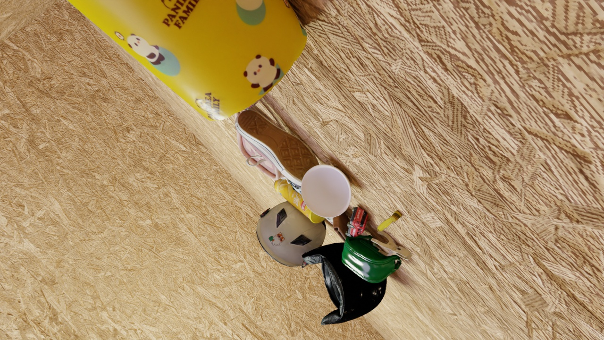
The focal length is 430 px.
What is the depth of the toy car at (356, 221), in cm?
106.8
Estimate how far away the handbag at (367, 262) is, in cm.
110.1
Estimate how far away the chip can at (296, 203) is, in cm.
137.2
